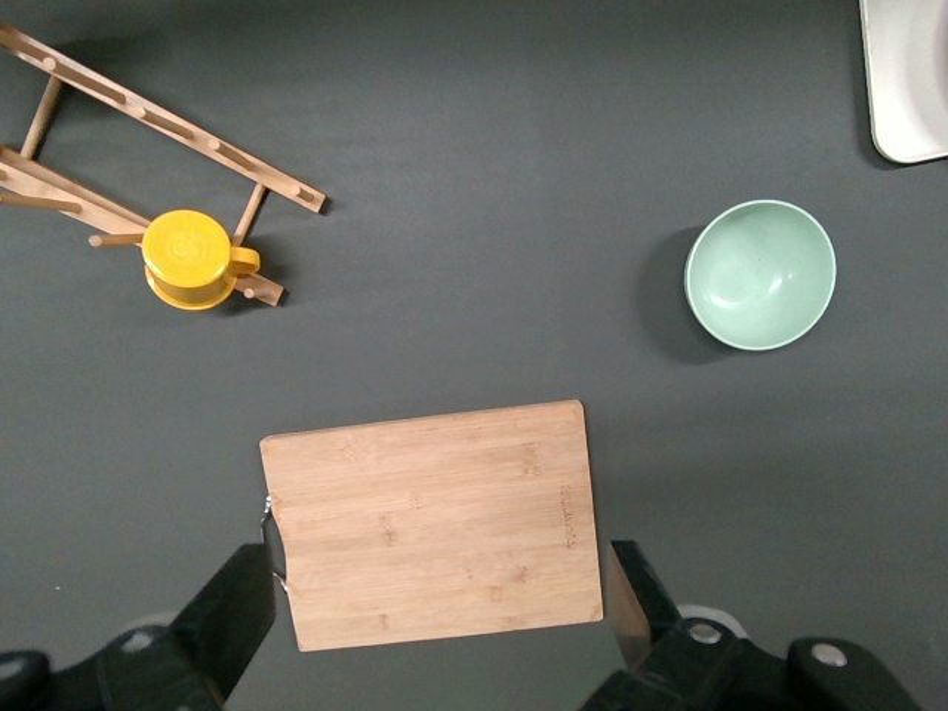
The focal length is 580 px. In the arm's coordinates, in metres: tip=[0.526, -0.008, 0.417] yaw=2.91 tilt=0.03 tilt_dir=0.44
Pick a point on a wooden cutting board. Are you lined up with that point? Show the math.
Wooden cutting board: at (430, 526)
Going straight down, the gripper lands at: (480, 377)
Error right in the picture ~ -0.053 m
Error up in the picture ~ -0.154 m
Picture right, in the arm's axes = (cos(yaw), sin(yaw)) = (cos(2.91), sin(2.91)) = (-0.973, 0.230)
Picture up, in the arm's axes = (-sin(yaw), cos(yaw)) = (-0.230, -0.973)
Move = error right * picture right + error up * picture up = -0.053 * (-0.973, 0.230) + (-0.154) * (-0.230, -0.973) = (0.087, 0.138) m
New position = tip + move = (0.526, -0.008) + (0.087, 0.138) = (0.613, 0.130) m
Distance to move = sqrt(0.087**2 + 0.138**2) = 0.163 m
Lined up (within 0.02 m)? 0.163 >= 0.02, so no
